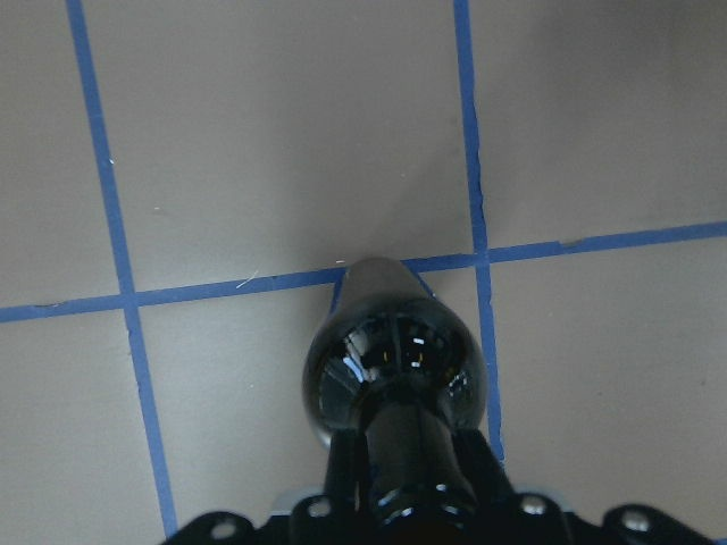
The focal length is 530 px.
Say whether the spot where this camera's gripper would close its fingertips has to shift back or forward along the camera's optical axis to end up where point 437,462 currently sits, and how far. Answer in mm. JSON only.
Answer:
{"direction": "back", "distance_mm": 28}

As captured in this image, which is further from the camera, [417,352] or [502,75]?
[502,75]

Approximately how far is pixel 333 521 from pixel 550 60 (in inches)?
12.85

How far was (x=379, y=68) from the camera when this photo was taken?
34.1cm

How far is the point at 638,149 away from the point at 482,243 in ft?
0.400

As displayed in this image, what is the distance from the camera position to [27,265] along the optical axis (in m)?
0.353

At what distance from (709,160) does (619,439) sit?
0.206m

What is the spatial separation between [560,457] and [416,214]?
20.7 centimetres

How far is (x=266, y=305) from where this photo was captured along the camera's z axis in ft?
1.186

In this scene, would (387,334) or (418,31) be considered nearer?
(387,334)

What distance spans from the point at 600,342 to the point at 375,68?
24.4 cm

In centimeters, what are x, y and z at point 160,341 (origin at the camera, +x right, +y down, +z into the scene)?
(-14.3, 4.8, 36.3)

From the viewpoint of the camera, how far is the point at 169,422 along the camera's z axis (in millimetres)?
371

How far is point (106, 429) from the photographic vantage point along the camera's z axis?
0.371 metres

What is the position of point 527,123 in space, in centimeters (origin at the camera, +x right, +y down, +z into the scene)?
(10.5, -9.8, 34.8)

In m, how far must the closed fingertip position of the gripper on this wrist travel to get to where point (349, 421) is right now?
0.033

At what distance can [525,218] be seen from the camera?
1.172 ft

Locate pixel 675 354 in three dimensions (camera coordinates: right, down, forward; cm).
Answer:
(21.9, 5.9, 37.4)

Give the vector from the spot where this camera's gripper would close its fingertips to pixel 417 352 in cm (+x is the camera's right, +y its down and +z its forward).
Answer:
(0.6, -2.9, 3.2)

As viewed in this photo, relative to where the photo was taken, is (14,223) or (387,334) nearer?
(387,334)

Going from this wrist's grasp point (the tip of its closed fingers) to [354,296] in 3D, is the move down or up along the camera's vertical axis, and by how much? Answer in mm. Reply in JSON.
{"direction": "up", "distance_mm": 47}

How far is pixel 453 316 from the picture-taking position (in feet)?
0.693

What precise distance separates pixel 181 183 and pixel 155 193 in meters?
0.019

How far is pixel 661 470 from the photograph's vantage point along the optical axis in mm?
387

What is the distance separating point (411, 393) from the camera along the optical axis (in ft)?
0.574
